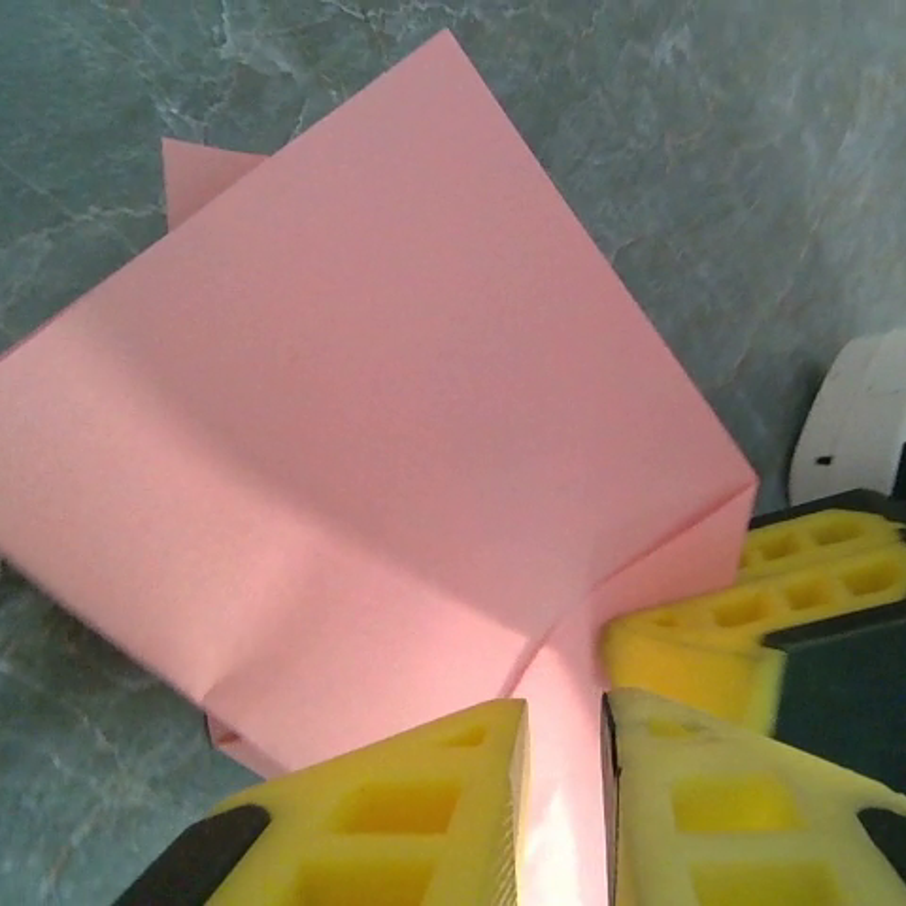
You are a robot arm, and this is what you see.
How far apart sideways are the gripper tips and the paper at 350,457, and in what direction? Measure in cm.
left 3.7 centimetres
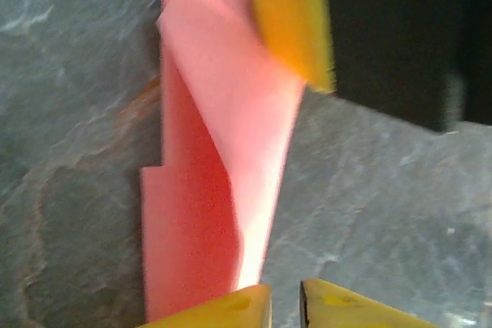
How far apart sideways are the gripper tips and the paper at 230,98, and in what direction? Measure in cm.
left 1.7 centimetres
